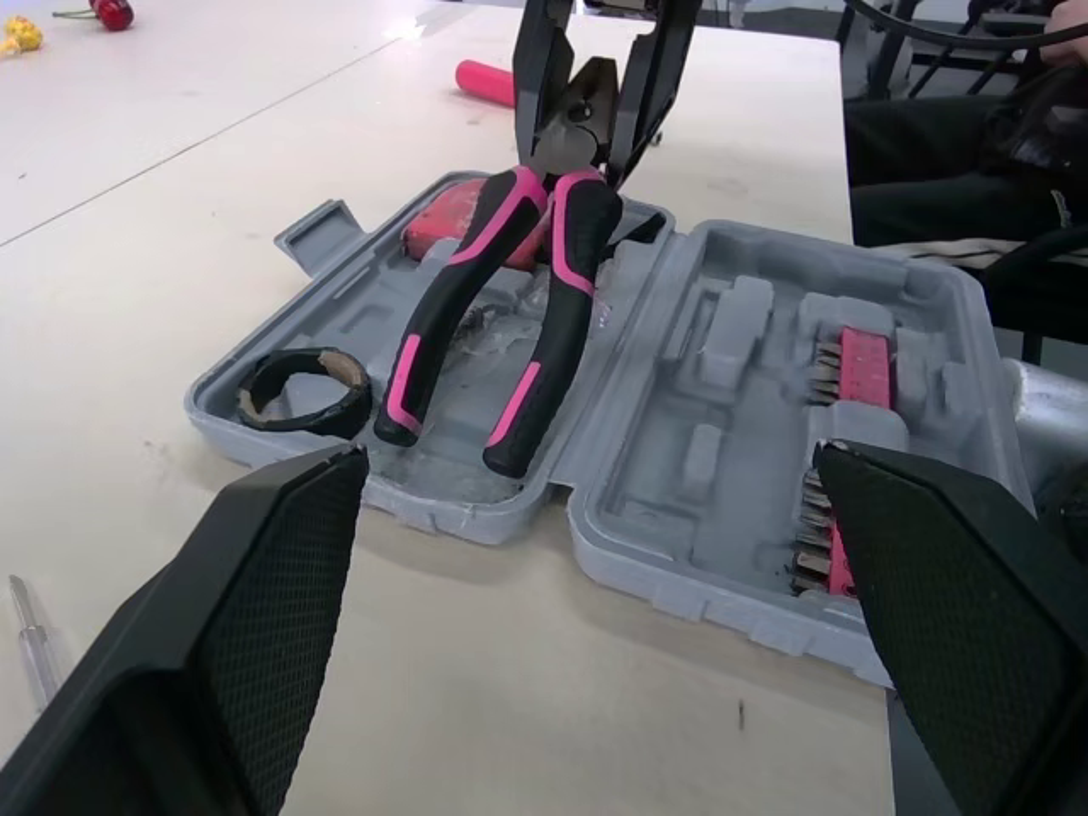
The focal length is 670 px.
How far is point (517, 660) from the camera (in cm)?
17.5
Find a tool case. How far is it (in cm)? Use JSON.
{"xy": [682, 437], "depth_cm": 22.4}
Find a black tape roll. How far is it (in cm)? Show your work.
Position in the image: (342, 420)
Edge pixels: (240, 384), (371, 397)
Apparent size = √((371 − 240)² + (397 − 384)²) = 132 px
Physical size ≈ 4.4 cm
Distance = focal length × physical size / apparent size = 670 × 4.4 / 132 = 22.3 cm
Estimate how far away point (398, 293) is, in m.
0.288
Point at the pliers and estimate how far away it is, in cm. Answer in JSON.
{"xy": [561, 170], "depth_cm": 22.4}
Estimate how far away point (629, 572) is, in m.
0.171
